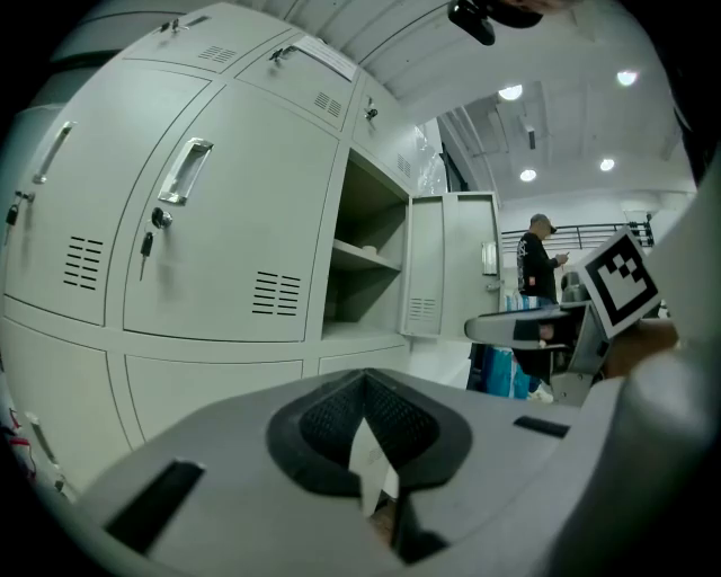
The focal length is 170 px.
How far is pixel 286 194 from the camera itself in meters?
0.24

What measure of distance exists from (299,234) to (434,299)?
35.7cm

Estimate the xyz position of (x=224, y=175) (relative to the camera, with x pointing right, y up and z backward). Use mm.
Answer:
(-192, 159, -175)

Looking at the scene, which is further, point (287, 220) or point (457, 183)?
point (457, 183)

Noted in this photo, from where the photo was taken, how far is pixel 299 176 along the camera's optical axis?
25.1 cm

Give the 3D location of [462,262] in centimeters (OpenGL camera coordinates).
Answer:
(26.5, 6.8, -40.6)

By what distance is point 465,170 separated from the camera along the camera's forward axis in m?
3.66

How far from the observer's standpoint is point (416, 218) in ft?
1.57

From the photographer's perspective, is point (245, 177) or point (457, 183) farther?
point (457, 183)

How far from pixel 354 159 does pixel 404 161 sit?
22.7cm

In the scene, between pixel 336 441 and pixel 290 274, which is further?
pixel 290 274

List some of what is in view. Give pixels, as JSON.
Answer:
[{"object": "person", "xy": [539, 260]}]

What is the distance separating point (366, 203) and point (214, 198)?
1.582 ft

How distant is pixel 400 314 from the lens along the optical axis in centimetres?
46.0

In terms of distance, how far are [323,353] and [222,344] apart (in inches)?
6.37

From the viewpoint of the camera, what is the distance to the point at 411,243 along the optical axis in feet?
1.56

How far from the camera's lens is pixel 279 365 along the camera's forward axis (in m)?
0.23

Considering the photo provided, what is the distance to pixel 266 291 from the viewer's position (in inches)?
8.85
